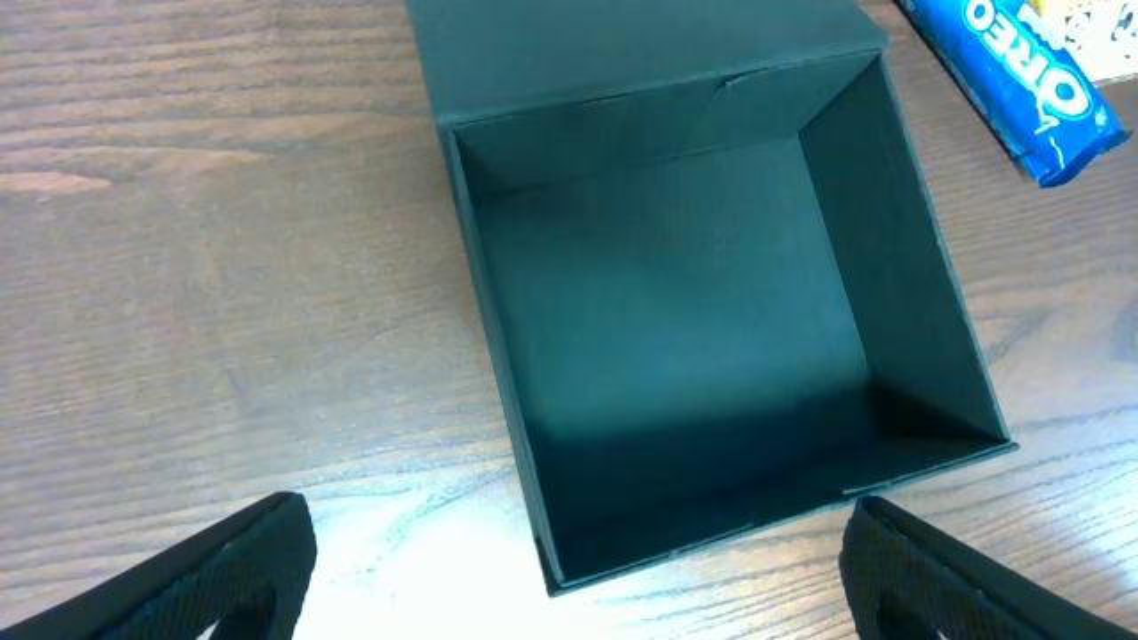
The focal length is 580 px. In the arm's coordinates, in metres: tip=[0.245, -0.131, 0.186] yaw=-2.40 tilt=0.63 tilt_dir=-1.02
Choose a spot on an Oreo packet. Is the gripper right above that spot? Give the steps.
Oreo packet: at (1041, 105)
Spot straight below the gripper: (515, 451)
Gap right in the image ~ 0.281 m
Gap up in the image ~ 0.189 m
Image right, in the arm's axes = (cos(yaw), sin(yaw)) = (cos(-2.40), sin(-2.40)) = (-0.737, -0.675)
Image up, in the arm's axes = (-sin(yaw), cos(yaw)) = (0.675, -0.737)
Move = gap right * image right + gap up * image up = 0.281 * (-0.737, -0.675) + 0.189 * (0.675, -0.737) = (-0.080, -0.329) m
Goal = tip + move = (0.245, -0.131) + (-0.080, -0.329) = (0.165, -0.460) m
Length of the move = sqrt((-0.080)**2 + (-0.329)**2) = 0.339 m
Lined up (within 0.02 m)? 0.339 >= 0.02, so no
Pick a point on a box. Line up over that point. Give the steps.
Box: at (740, 365)
Spot straight below the gripper: (515, 451)
Gap right in the image ~ 0.118 m
Gap up in the image ~ 0.045 m
Image right, in the arm's axes = (cos(yaw), sin(yaw)) = (cos(-2.40), sin(-2.40)) = (-0.737, -0.675)
Image up, in the arm's axes = (-sin(yaw), cos(yaw)) = (0.675, -0.737)
Move = gap right * image right + gap up * image up = 0.118 * (-0.737, -0.675) + 0.045 * (0.675, -0.737) = (-0.057, -0.113) m
Goal = tip + move = (0.245, -0.131) + (-0.057, -0.113) = (0.188, -0.244) m
Length of the move = sqrt((-0.057)**2 + (-0.113)**2) = 0.127 m
Lined up already (within 0.02 m)? 0.127 >= 0.02, so no
